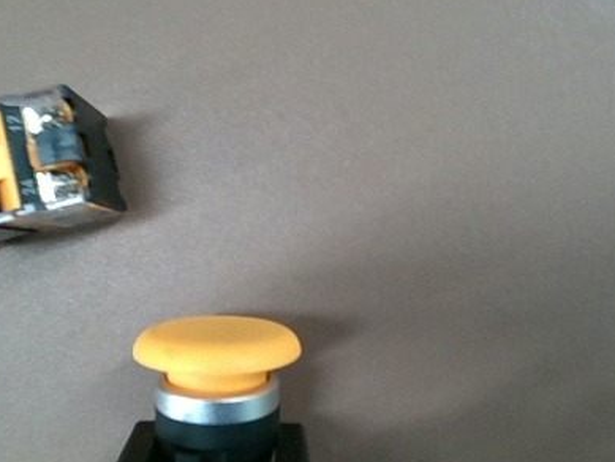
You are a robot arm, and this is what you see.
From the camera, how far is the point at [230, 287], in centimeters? 18 centimeters
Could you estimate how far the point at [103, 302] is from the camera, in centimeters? 18 centimeters
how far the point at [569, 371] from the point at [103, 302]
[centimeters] 13 centimeters
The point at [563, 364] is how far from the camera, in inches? 7 inches
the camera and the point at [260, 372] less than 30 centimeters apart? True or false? true
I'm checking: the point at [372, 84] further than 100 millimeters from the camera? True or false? true
